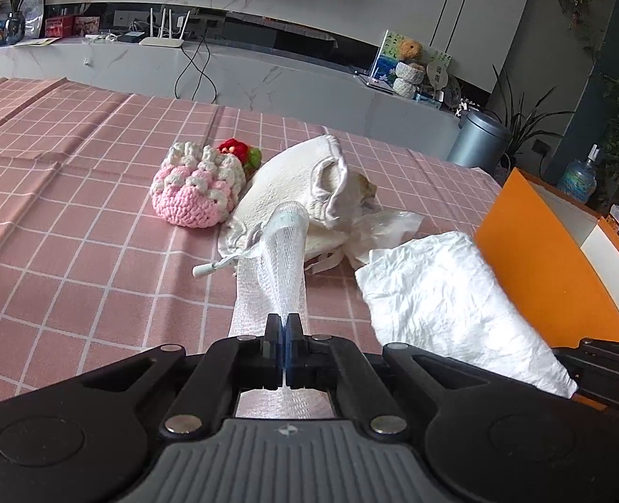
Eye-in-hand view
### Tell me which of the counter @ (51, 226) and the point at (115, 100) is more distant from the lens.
The point at (115, 100), it's more distant.

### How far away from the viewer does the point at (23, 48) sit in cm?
Approximately 102.7 centimeters.

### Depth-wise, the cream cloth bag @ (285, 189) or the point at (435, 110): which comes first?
The cream cloth bag @ (285, 189) is in front.

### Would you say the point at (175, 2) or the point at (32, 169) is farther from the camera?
I'd go with the point at (175, 2).

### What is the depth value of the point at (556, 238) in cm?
Its depth is about 27.5 centimeters.

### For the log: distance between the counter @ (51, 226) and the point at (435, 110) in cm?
That's roughly 166.1 centimeters.

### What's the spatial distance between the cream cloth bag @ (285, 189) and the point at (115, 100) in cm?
40.2 centimeters

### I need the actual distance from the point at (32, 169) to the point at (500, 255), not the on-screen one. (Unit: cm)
The distance is about 54.2 centimeters.

